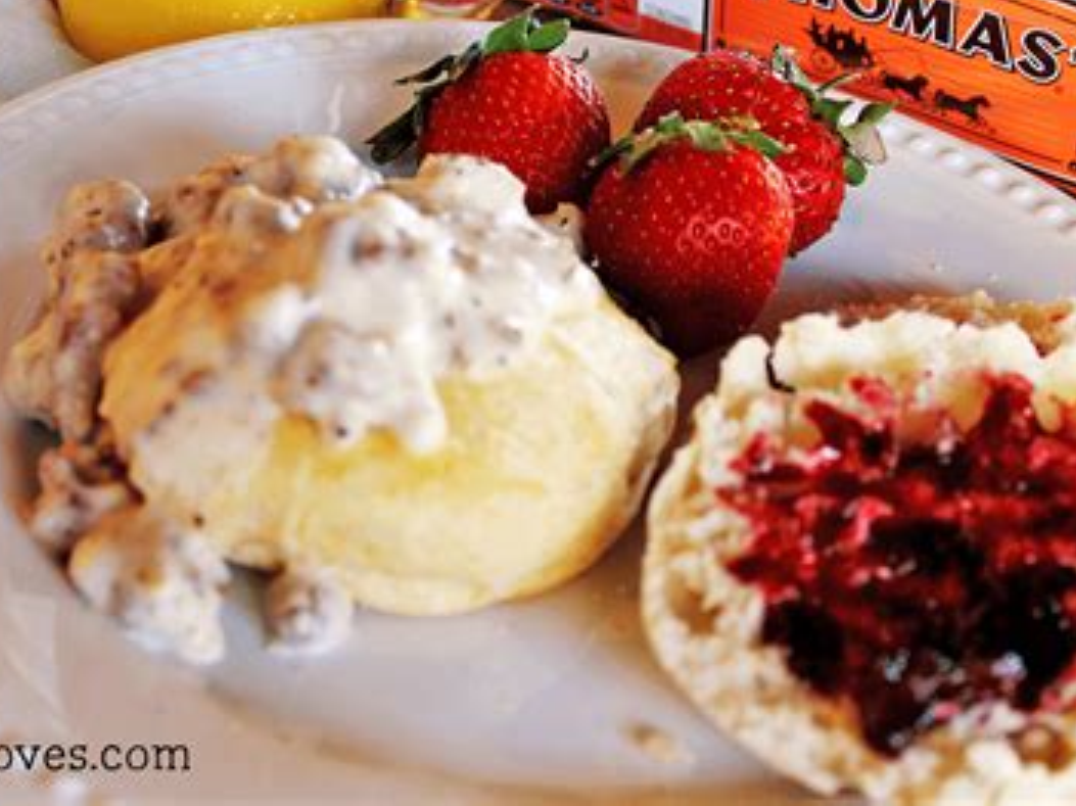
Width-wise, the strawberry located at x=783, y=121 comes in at 0.037 m.
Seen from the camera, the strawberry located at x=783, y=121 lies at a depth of 0.447 m.
